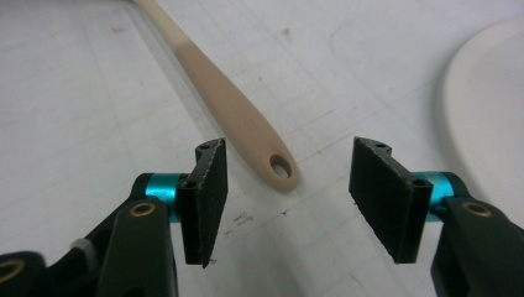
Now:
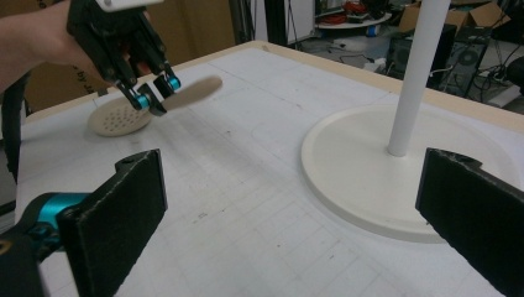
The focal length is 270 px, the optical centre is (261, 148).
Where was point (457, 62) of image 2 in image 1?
out of view
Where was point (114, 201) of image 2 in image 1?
on the gripper
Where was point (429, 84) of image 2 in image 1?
out of view
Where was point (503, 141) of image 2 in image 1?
out of view
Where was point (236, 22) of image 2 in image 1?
out of view
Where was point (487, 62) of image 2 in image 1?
out of view
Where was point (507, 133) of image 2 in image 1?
out of view
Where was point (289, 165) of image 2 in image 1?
[411, 126]
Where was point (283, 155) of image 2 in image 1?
[396, 101]
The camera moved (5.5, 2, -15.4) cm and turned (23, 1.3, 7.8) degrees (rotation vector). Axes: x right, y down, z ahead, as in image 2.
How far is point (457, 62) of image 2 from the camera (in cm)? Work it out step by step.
In image 1: out of view, so can't triangulate
Estimated depth ≈ 154.0 cm
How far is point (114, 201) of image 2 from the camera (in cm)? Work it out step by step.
In image 1: it moves with the camera, so can't triangulate
Estimated depth ≈ 6.5 cm
